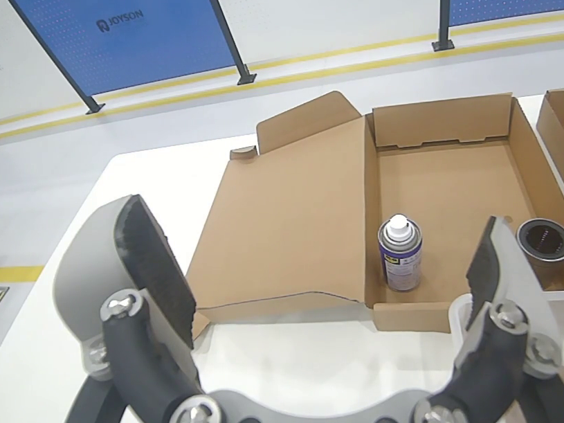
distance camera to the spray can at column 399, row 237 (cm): 32.2
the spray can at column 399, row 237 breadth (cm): 3.9
